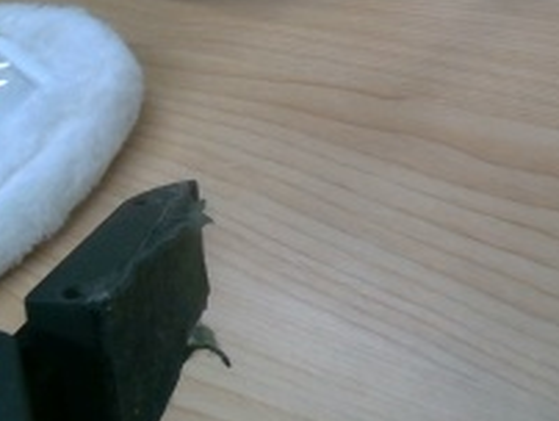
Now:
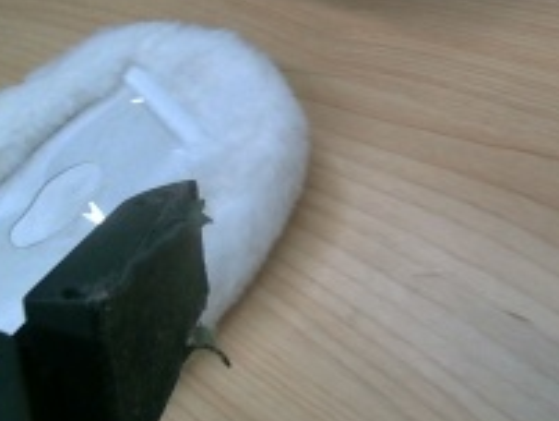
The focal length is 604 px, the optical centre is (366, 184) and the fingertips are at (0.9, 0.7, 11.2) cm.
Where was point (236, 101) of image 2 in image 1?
[83, 54]
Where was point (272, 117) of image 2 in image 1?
[111, 63]
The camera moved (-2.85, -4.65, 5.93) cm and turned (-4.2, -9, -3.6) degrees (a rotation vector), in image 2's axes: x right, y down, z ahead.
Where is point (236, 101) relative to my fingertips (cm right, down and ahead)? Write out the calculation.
Same point in image 1: (83, 54)
Lens distortion: small
Corrected for the turn = (83, 54) rotated by (4.2, 9, 3.6) degrees = (197, 2)
Shift in y = 2 − 101 = -99 px
Pixels from centre = 2 − 184 = -182 px
Depth = (focal length × move down − pixels from centre × move ahead) ÷ shift = (604 × (-4.65) − (-182) × 5.93) ÷ (-99) = (-2808.6 − (-1079.26)) ÷ (-99) = -1729.34 ÷ (-99) = 17.5 cm
Right of the camera = (x − centre x) × depth ÷ focal length = (236 − 366) × 17.5 ÷ 604 = -3.8 cm
Down from the camera = (y − centre y) × depth ÷ focal length = (101 − 184) × 17.5 ÷ 604 = -2.4 cm
From the fingertips = (right, down, depth) − fingertips = (-3.8, -2.4, 17.5) − (0.9, 0.7, 11.2) = (-4.7, -3.1, 6.3) cm
Would the fingertips close on that exact spot? no
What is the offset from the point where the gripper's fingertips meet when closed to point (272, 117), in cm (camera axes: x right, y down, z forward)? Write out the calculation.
Same point in image 1: (111, 63)
Lens distortion: small
Corrected for the turn = (111, 63) rotated by (4.2, 9, 3.6) degrees = (222, 11)
Shift in y = 11 − 117 = -106 px
Pixels from centre = 11 − 184 = -173 px
Depth = (focal length × move down − pixels from centre × move ahead) ÷ shift = (604 × (-4.65) − (-173) × 5.93) ÷ (-106) = (-2808.6 − (-1025.89)) ÷ (-106) = -1782.71 ÷ (-106) = 16.8 cm
Right of the camera = (x − centre x) × depth ÷ focal length = (272 − 366) × 16.8 ÷ 604 = -2.6 cm
Down from the camera = (y − centre y) × depth ÷ focal length = (117 − 184) × 16.8 ÷ 604 = -1.9 cm
From the fingertips = (right, down, depth) − fingertips = (-2.6, -1.9, 16.8) − (0.9, 0.7, 11.2) = (-3.5, -2.6, 5.6) cm
Would the fingertips close on that exact spot? no
